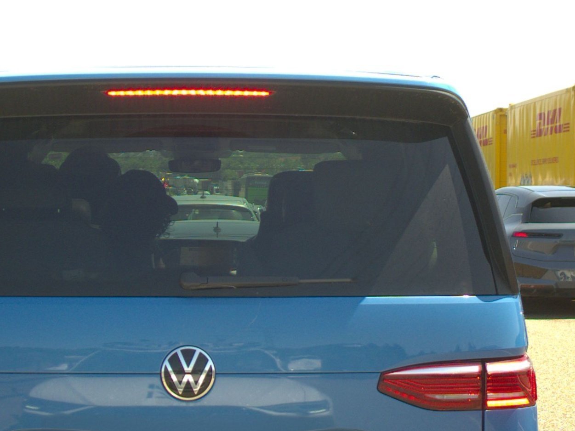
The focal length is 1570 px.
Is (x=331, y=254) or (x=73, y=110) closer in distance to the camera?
(x=73, y=110)

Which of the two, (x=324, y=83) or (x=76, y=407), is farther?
(x=324, y=83)

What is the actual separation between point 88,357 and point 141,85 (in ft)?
3.13

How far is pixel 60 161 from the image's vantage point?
383 cm

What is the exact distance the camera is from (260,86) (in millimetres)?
4504

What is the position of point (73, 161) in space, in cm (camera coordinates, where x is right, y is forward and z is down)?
(-52, 382, -13)

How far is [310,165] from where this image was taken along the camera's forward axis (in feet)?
12.6

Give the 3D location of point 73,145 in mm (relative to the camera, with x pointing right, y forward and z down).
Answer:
(-529, 3876, -170)

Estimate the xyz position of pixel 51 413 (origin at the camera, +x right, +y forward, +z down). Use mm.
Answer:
(-561, 3722, 468)

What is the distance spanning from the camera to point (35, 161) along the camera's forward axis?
385 centimetres

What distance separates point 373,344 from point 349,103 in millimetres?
578

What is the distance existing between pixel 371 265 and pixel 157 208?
2.19ft

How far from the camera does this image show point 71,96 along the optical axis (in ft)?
12.6

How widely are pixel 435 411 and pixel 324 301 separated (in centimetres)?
38

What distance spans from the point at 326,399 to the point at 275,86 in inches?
37.0

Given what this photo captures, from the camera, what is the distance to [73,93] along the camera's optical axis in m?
3.84

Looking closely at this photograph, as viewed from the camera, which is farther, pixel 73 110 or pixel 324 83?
pixel 324 83

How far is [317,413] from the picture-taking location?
3.76 m

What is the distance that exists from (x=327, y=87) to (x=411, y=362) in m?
0.84

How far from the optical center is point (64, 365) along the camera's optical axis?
3.73m

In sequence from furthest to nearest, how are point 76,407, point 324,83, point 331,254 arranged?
point 324,83 → point 331,254 → point 76,407

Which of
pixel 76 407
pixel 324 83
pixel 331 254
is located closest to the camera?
pixel 76 407

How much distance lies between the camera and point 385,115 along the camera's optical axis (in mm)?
3825
